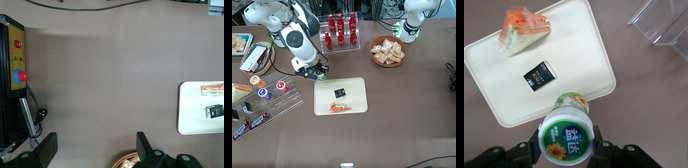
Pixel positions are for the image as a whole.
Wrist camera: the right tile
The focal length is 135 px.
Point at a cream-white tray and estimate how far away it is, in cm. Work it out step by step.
Location: (572, 45)
Opposite edges: (477, 84), (601, 41)
Size in the image = sqrt((601 - 477)^2 + (84 - 41)^2) = 131 px
Physical size ≈ 38.5 cm
Depth = focal length * physical size / size in the image = 135 * 38.5 / 131 = 39.7 cm
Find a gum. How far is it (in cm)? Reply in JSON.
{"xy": [567, 138], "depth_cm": 12.3}
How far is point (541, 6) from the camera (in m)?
0.345
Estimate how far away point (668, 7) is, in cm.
32.6
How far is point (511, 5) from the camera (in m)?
0.349
